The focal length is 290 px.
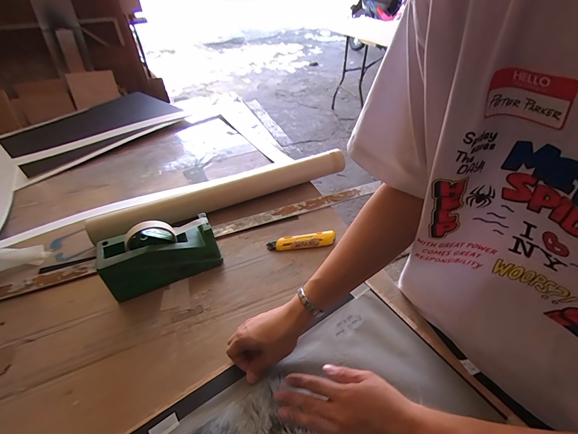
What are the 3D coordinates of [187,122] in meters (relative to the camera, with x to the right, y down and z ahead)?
(-0.386, -0.357, 1.117)

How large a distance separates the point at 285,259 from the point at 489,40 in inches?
18.71

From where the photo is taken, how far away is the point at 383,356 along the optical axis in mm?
449

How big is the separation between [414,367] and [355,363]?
8.5 centimetres

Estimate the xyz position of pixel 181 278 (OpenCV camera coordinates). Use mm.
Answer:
(-211, 121, 574)

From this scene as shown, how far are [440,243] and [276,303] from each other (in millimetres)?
301

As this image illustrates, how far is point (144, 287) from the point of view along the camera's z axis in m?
0.546

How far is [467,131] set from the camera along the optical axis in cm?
25.7

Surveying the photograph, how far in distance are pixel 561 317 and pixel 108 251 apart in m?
0.645

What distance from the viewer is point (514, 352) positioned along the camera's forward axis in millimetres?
392

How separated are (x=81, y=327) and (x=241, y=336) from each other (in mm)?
303

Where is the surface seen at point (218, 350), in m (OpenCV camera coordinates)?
(-0.113, 0.212, 0.469)

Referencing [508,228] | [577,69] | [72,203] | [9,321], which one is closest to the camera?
[577,69]

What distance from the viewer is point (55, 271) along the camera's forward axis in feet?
1.953

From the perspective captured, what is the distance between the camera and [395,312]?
0.509 m

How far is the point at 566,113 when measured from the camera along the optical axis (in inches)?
8.25

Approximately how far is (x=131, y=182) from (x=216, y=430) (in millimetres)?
678

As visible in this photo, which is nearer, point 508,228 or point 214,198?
point 508,228

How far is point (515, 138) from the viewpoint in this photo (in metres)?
0.254

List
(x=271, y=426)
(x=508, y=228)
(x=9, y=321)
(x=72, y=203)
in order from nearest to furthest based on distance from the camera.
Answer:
(x=508, y=228) → (x=271, y=426) → (x=9, y=321) → (x=72, y=203)

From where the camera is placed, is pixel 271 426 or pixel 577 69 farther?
pixel 271 426

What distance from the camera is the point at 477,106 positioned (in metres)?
0.241

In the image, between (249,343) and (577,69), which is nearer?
(577,69)
